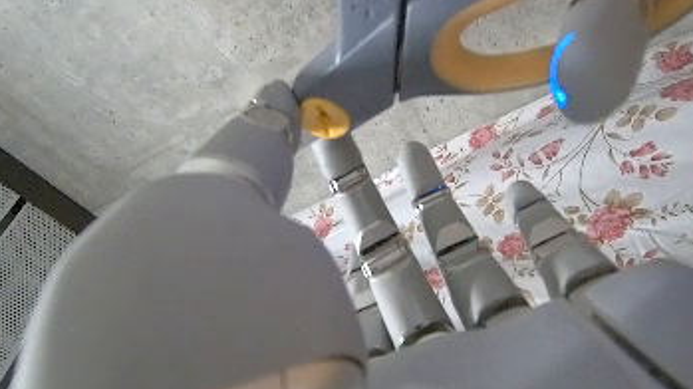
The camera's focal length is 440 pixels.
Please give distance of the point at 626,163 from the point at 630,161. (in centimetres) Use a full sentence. The real-world distance between the point at 626,163 and the point at 630,161 is approximately 0.5cm.
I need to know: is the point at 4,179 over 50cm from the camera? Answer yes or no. yes
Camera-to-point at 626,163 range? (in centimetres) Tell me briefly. The scene depth at the point at 626,163 is 60.6cm.
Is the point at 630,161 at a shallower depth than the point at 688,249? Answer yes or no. no
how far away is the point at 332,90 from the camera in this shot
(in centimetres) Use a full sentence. In camera coordinates, the point at 332,90 has a depth of 12.5cm.
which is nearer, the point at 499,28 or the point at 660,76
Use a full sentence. Comparing the point at 499,28 with the point at 660,76, the nearer to the camera is the point at 660,76.
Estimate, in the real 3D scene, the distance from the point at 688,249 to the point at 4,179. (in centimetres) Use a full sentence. distance from the point at 688,249 to the point at 4,179 is roughly 149.6cm
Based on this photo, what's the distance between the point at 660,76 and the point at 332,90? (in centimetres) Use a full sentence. Between the point at 660,76 and the point at 332,90, the distance is 73.1cm.
